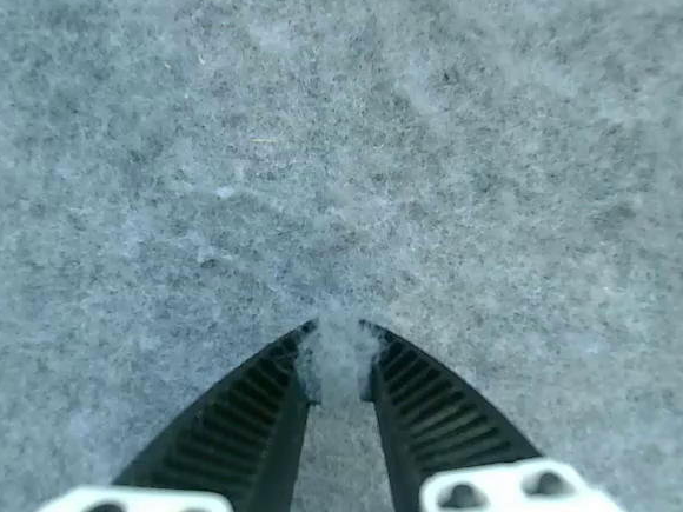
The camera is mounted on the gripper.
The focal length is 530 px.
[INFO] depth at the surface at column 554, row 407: 12.7 cm
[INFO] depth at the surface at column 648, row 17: 12.7 cm
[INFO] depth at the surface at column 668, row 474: 12.4 cm
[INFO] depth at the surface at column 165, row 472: 8.1 cm
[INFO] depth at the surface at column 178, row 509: 7.0 cm
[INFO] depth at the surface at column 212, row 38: 13.6 cm
